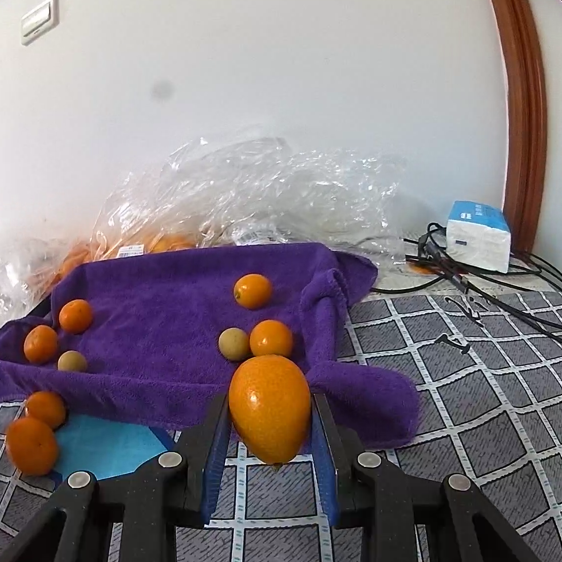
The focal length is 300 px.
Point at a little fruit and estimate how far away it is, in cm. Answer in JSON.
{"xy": [267, 393], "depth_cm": 10.4}
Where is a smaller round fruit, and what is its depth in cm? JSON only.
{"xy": [234, 342], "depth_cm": 21.7}
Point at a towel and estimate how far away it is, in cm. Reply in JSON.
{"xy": [158, 366], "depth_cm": 23.0}
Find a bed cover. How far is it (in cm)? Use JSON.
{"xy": [508, 417], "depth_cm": 13.9}
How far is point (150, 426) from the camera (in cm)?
18.6
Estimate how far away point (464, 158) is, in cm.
37.0
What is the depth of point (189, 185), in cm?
39.5
